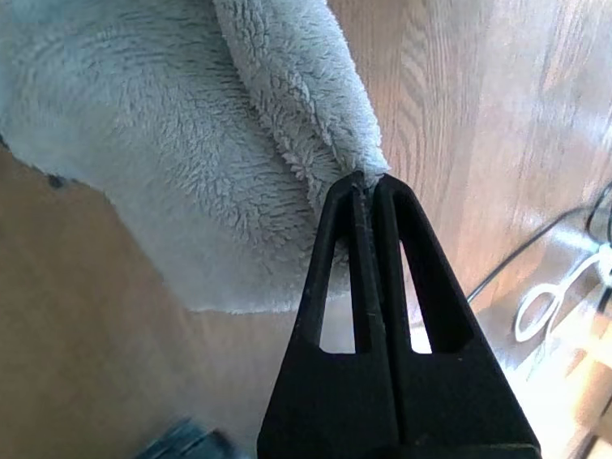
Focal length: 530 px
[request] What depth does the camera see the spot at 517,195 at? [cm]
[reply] 71.6
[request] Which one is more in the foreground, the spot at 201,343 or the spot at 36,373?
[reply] spot at 36,373
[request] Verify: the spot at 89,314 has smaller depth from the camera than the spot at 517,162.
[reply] Yes
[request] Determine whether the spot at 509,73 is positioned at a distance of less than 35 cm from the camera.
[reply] No
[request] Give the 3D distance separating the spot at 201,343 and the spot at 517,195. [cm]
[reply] 49.3
